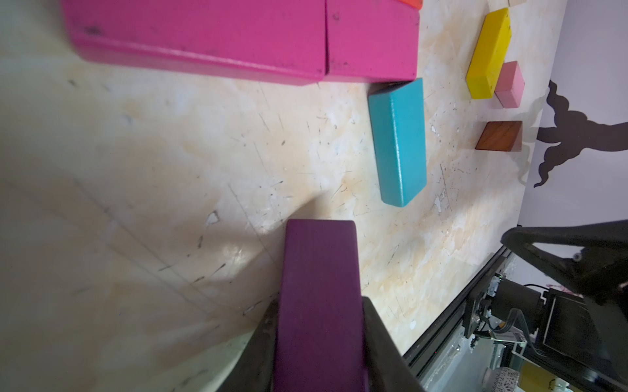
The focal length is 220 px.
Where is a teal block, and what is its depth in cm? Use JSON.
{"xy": [395, 105], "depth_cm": 10.4}
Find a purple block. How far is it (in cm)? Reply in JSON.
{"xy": [319, 354], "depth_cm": 7.0}
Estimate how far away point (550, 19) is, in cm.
38.7
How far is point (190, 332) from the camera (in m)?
0.076
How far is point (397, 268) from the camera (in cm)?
16.9
